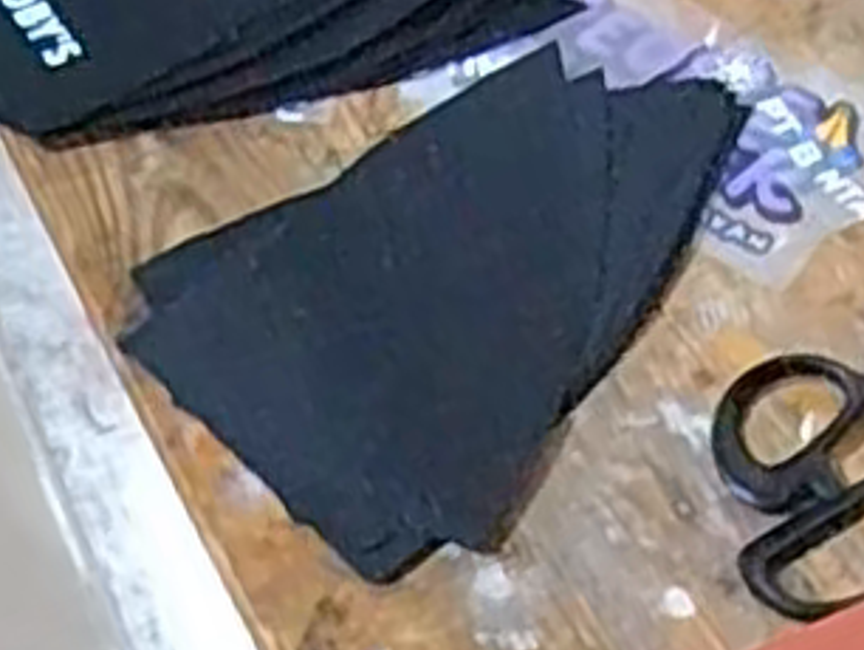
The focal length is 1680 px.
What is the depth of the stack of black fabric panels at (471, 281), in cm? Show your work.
Opposite edges: (723, 84), (297, 522)
Actual span: about 19.5 cm
Span in pixels = sqrt((723 - 297)^2 + (522 - 84)^2) = 611 px
Distance = focal length * actual span / span in pixels = 1680 * 19.5 / 611 = 53.6 cm
